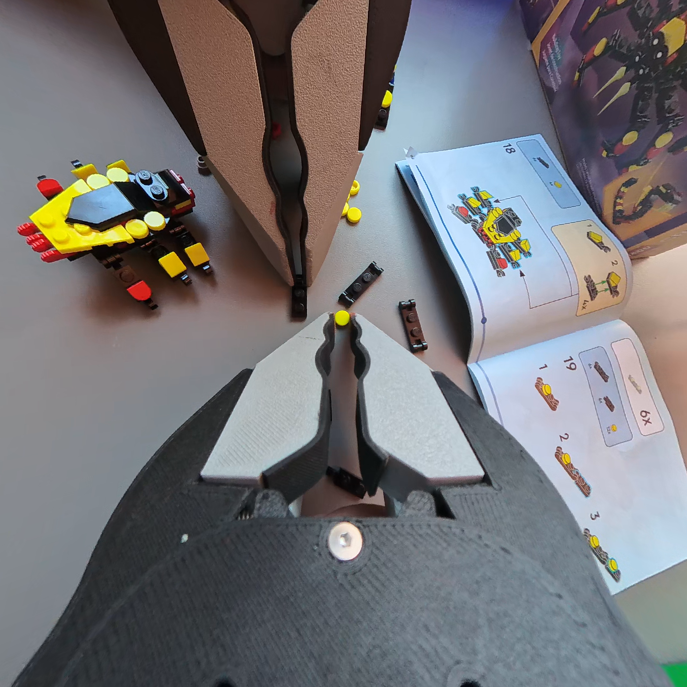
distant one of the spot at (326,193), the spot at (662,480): The spot at (662,480)
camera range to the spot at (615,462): 16.0cm
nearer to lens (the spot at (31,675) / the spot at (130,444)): The spot at (31,675)
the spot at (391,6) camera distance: 9.1cm
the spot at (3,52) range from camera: 15.4cm
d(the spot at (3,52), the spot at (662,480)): 42.9cm
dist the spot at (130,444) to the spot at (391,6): 19.7cm
